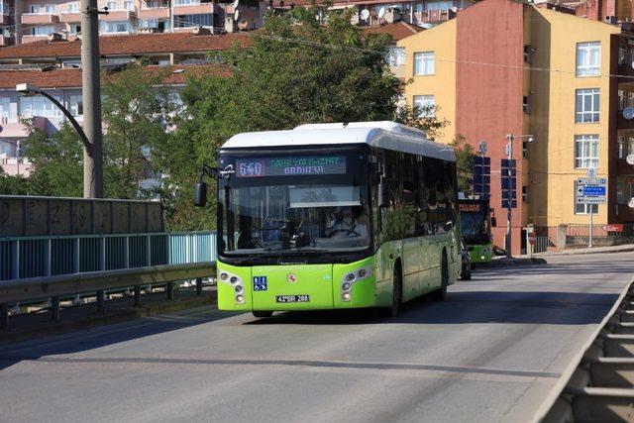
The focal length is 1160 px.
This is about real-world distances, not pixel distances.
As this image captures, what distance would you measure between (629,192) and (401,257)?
63131 mm

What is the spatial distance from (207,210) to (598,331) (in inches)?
1446

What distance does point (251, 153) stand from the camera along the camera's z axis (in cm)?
1802

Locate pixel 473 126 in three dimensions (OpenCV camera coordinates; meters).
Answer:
(10.53, -5.75, 77.94)

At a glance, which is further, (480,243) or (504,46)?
(504,46)

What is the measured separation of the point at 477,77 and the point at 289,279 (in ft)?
205

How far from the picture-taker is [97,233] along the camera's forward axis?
79.0 feet

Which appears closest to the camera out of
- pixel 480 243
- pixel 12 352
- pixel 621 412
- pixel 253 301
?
pixel 621 412

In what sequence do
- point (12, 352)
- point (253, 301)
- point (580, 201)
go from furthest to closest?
point (580, 201) → point (253, 301) → point (12, 352)

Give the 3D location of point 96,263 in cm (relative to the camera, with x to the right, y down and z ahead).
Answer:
(-442, 103, 2319)

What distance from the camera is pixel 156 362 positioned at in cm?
1329

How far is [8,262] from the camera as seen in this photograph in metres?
19.9

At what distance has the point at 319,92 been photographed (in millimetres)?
37656

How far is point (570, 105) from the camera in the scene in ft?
253

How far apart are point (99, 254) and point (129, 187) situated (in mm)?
36171

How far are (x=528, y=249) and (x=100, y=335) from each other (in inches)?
2104

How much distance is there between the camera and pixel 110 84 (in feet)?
199

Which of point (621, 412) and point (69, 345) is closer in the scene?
point (621, 412)

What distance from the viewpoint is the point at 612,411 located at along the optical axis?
261 inches

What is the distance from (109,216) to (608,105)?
5713 cm

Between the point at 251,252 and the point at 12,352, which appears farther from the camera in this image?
the point at 251,252

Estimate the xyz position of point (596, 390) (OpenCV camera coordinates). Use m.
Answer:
(1.61, 1.03, 6.65)

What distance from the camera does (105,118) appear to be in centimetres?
6062
